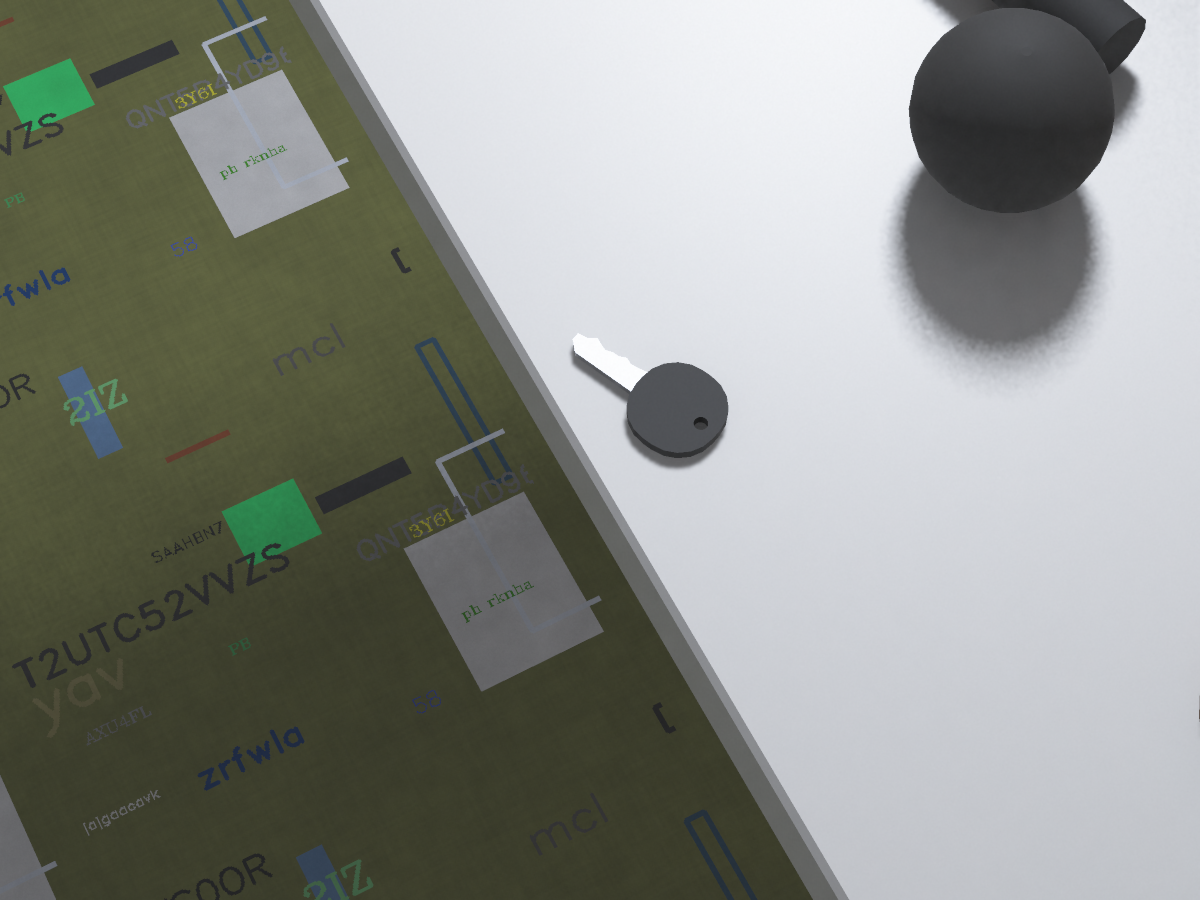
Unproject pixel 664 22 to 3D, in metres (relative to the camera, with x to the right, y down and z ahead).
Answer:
(0.019, -0.127, 0.768)

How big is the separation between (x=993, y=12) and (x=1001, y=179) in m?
0.047

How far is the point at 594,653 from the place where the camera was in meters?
1.600

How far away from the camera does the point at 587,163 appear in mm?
746

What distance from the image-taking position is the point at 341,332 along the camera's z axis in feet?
5.581

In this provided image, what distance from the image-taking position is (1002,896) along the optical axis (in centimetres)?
64.9

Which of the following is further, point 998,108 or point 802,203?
point 802,203

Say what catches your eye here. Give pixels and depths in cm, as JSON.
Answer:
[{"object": "ball", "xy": [1011, 110], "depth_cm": 69.3}]

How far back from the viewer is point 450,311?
170.8 cm

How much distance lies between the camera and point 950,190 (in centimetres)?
71.9

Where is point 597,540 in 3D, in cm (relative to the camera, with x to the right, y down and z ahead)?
(-0.2, 5.7, 163.5)

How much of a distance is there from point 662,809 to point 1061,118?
918 millimetres

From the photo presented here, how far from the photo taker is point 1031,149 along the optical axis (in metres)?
0.695

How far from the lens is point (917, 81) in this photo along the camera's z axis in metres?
0.716

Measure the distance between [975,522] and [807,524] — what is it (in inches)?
1.78

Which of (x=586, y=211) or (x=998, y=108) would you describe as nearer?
(x=998, y=108)

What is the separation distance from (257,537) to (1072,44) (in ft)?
3.313
